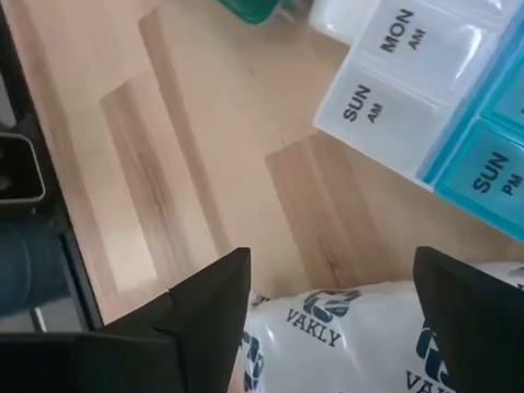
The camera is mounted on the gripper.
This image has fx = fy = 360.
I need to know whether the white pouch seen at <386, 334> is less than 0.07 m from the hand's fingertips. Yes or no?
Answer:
yes
